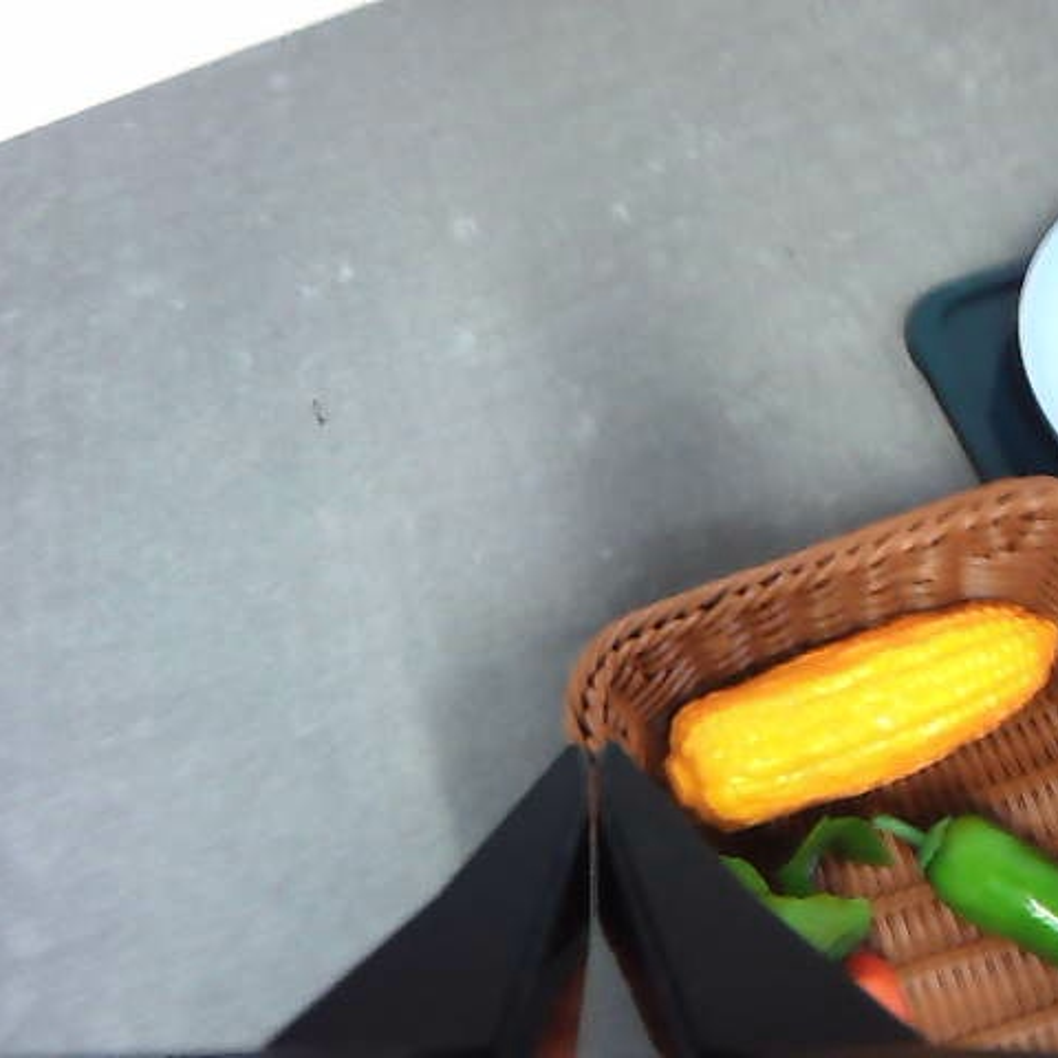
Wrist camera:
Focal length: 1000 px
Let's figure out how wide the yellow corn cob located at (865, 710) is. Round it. Width-wise, the yellow corn cob located at (865, 710) comes in at 5 cm.
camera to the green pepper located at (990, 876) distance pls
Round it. From the viewpoint of this photo, the green pepper located at (990, 876) is 30 cm away.
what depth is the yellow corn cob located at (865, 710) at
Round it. From the viewpoint of this photo, the yellow corn cob located at (865, 710) is 32 cm away.
